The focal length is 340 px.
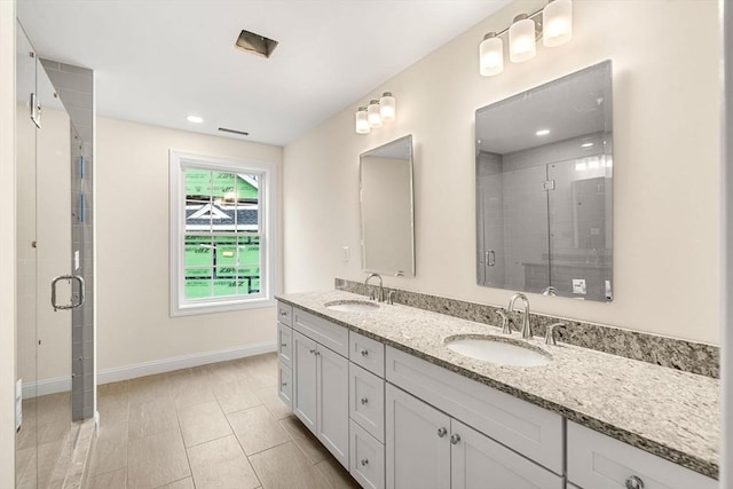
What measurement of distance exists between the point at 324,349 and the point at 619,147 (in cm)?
171

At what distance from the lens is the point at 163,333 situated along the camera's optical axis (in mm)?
3389

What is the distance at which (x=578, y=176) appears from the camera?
1.38 m

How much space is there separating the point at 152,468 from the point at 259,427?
636mm

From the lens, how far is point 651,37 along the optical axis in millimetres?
1199

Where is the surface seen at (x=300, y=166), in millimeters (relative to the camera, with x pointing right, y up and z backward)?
(-722, 854, -3689)

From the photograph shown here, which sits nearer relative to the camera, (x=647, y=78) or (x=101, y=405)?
(x=647, y=78)

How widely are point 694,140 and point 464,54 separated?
3.84ft

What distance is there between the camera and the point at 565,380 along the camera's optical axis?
3.33ft

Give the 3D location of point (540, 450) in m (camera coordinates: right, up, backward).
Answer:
(0.48, -0.57, -0.94)

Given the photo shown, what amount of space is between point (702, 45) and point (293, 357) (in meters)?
2.49

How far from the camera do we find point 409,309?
2.13 m

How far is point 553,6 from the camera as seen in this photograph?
53.4 inches

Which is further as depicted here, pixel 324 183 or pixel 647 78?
pixel 324 183

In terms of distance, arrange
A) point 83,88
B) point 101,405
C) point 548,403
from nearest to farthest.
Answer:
point 548,403 < point 83,88 < point 101,405

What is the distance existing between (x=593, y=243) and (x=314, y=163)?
2.67 meters

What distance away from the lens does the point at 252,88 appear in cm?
254

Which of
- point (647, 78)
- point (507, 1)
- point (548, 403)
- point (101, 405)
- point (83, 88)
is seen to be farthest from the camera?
point (101, 405)

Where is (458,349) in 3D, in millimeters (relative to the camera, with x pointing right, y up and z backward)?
(418, -478, -1525)

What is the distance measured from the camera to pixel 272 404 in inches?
106

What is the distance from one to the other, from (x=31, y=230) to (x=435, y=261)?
195 cm

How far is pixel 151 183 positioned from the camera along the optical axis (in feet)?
10.9
